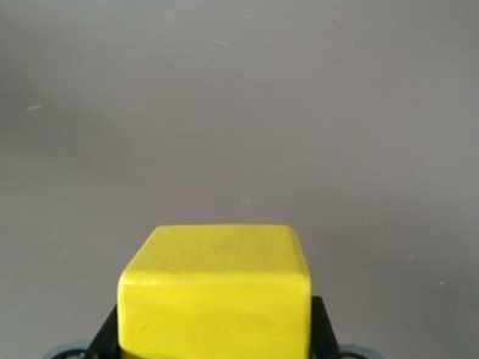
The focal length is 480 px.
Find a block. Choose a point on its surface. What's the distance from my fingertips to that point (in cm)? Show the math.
Where the fingertips would meet: at (225, 321), depth: about 16.4 cm
Block: at (213, 297), depth: about 11.9 cm
Forward = object depth - fingertip depth = 11.9 - 16.4 = -4.5 cm
Right of the fingertips: about 0.0 cm
Down from the fingertips: about -2.3 cm
Distance = sqrt(forward^2 + right^2 + down^2) = sqrt((-4.5)^2 + 0.0^2 + (-2.3)^2) = 5.1 cm
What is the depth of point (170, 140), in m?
0.433
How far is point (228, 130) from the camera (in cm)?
42.4
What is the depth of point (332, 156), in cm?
41.6
